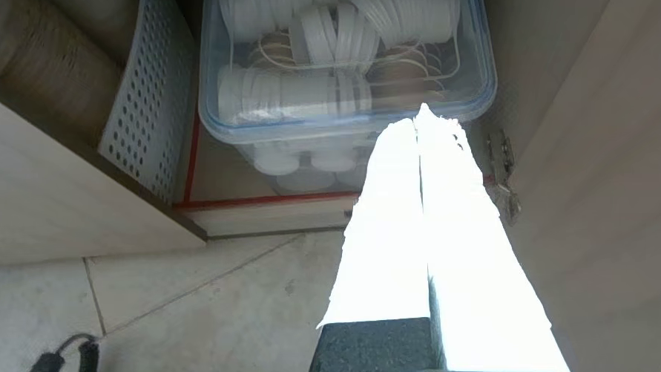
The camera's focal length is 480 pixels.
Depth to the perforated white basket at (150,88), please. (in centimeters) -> 61.3 centimetres.
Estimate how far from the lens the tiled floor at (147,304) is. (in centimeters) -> 74.2 centimetres.
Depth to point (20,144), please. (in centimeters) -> 39.0 centimetres.
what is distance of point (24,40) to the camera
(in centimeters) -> 45.6 centimetres.
